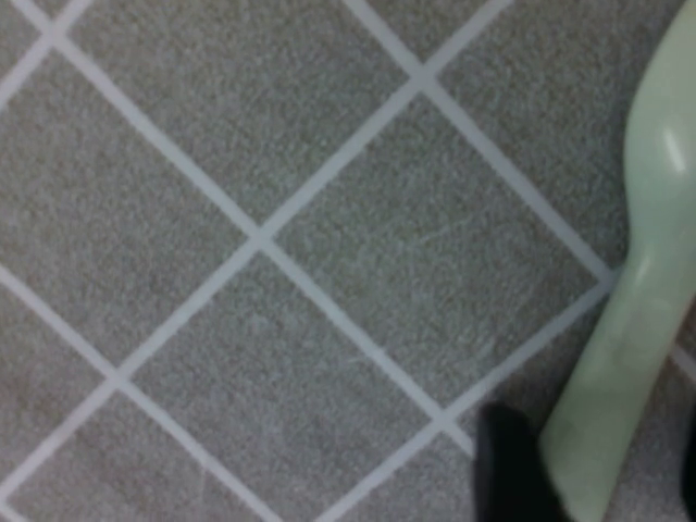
So how far is pixel (x=263, y=168) from pixel (x=169, y=371)? Answer in centimetres. Tell me briefly. -> The distance is about 4.2 cm.
What is the Euclidean distance between pixel (x=161, y=347) and pixel (x=654, y=238)? Answer in centimetres. Tell me briefly. -> It comes to 8.6 cm.
Give me the range from the camera to pixel (x=127, y=346). Answer in centimetres. Tell me briefly. -> Depth: 12.3 cm.
What distance is there between pixel (x=291, y=63) and pixel (x=392, y=202)? Answer in centimetres. Tell me briefly. -> Straight line: 2.9 cm.
Which lies at the greater depth: pixel (x=161, y=347) or pixel (x=654, y=238)? Tell me briefly. -> Pixel (x=161, y=347) is more distant.
